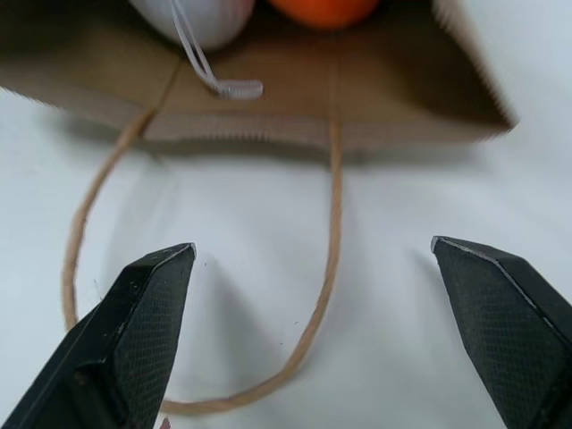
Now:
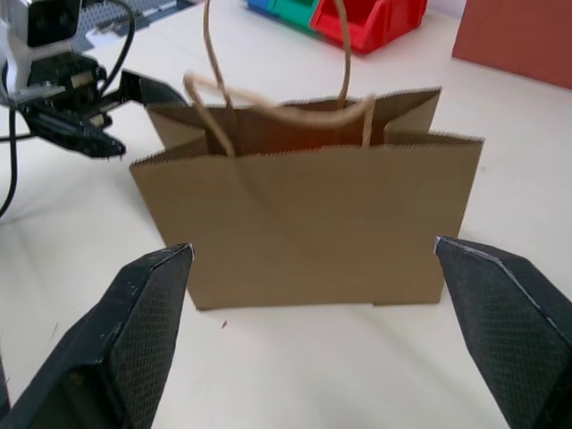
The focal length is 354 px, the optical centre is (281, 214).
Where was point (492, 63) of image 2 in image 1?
out of view
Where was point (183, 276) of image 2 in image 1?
on the gripper
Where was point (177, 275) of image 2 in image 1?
on the gripper
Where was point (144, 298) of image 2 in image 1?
on the gripper
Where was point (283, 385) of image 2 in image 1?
out of view
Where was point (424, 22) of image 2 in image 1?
out of view
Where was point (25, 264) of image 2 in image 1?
out of view
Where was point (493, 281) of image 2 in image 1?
on the gripper
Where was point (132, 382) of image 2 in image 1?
on the gripper
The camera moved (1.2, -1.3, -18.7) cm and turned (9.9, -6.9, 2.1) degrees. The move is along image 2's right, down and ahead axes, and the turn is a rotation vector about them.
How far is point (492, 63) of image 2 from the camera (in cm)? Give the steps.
Same point in image 1: out of view, so can't triangulate
Depth by eye ≈ 50.4 cm
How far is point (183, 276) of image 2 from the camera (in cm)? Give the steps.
Same point in image 1: it moves with the camera, so can't triangulate
Depth by eye ≈ 9.4 cm
